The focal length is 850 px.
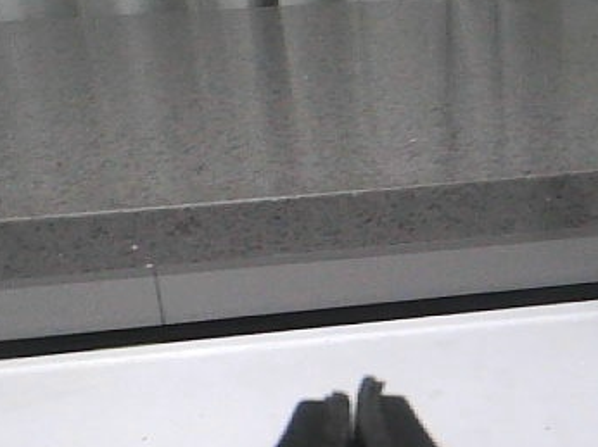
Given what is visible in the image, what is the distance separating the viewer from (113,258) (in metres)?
0.519

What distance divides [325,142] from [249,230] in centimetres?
11.5

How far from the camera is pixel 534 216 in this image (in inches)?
20.68

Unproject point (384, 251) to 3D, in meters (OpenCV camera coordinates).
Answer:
(0.054, 0.018, 0.536)

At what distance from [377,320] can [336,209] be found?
0.313 ft

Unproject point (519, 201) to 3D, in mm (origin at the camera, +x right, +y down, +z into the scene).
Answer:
(137, -14, 519)

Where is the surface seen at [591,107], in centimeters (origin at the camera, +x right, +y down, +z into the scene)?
(21.9, -8.7, 62.7)

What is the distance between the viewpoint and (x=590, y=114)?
0.615m

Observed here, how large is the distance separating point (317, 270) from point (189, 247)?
0.082 meters

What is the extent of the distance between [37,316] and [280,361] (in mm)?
157

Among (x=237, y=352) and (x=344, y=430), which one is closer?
(x=344, y=430)

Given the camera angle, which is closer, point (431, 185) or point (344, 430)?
point (344, 430)

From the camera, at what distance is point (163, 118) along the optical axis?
26.78 inches

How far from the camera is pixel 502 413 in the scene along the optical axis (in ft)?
1.498

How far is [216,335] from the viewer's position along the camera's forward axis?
22.43 inches

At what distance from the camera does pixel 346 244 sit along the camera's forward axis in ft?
1.726

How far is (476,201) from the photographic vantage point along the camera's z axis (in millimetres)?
518

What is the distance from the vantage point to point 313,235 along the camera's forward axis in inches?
20.57

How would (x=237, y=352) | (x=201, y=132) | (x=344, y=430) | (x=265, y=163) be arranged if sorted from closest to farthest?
(x=344, y=430) → (x=237, y=352) → (x=265, y=163) → (x=201, y=132)

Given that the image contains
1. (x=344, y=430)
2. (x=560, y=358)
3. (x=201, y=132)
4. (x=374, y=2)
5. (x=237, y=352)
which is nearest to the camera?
(x=344, y=430)

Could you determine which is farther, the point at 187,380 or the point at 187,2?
the point at 187,2

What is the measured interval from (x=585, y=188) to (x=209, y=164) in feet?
0.796

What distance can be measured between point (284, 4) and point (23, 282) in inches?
26.44
